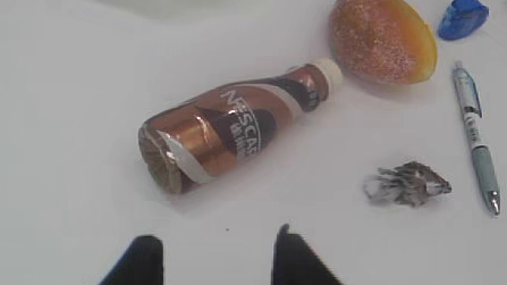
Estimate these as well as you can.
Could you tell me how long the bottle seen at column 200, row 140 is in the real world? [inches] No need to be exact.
7 in
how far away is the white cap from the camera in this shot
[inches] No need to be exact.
17 in
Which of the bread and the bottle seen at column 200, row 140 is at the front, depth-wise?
The bottle
